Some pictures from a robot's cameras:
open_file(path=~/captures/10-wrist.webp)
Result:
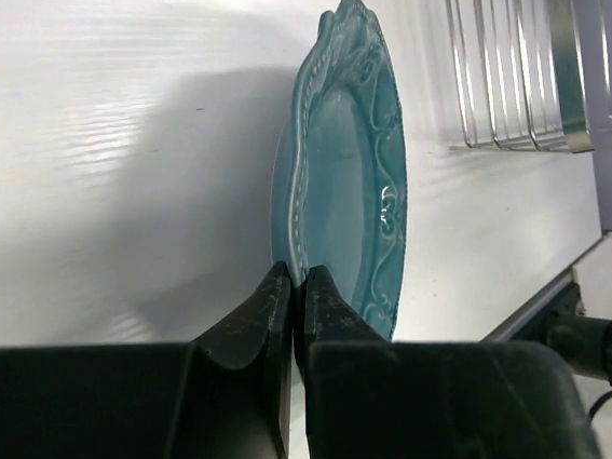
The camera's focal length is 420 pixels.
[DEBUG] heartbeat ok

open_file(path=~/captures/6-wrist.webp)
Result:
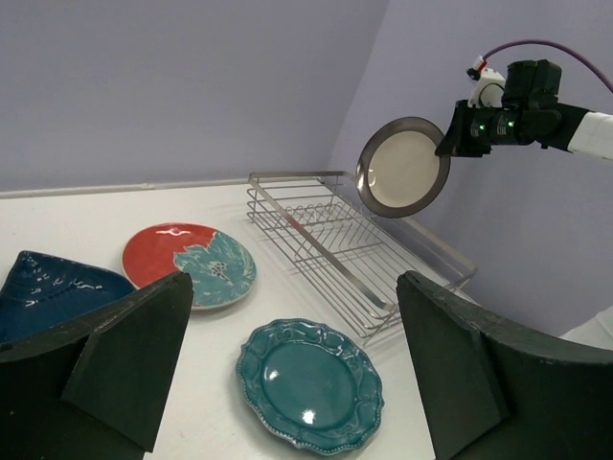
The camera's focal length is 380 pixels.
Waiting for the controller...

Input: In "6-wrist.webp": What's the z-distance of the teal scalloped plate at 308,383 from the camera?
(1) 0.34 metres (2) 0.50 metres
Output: (2) 0.50 metres
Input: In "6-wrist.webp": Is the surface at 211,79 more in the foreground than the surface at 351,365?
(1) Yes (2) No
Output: (2) No
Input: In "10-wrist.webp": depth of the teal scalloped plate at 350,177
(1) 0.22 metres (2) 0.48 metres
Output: (1) 0.22 metres
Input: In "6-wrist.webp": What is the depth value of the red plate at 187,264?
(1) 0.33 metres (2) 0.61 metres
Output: (2) 0.61 metres
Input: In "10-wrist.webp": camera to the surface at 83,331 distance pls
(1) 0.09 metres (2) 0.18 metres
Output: (2) 0.18 metres
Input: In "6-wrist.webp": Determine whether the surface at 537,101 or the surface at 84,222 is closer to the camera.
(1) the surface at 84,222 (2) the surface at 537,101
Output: (2) the surface at 537,101
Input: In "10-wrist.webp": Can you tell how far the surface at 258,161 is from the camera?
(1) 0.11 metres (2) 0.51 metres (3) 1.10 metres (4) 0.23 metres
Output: (4) 0.23 metres
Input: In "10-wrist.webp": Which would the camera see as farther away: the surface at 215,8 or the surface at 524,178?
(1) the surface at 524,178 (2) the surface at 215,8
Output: (1) the surface at 524,178
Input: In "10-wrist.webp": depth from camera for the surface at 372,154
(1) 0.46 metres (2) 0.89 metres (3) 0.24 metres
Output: (3) 0.24 metres
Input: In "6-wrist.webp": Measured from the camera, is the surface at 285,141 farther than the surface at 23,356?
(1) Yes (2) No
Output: (1) Yes
